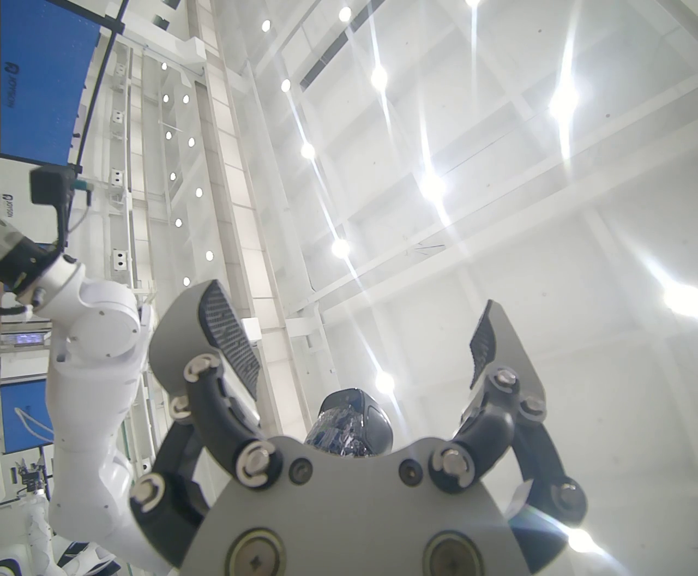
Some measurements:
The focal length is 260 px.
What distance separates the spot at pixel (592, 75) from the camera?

About 3.09 m

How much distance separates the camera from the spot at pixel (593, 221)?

About 3.36 m

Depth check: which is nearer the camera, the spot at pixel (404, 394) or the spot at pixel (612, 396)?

The spot at pixel (612, 396)

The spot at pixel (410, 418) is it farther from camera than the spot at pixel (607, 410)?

Yes

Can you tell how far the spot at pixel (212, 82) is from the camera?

About 6.09 m

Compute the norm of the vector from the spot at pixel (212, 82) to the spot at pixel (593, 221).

About 8.40 m

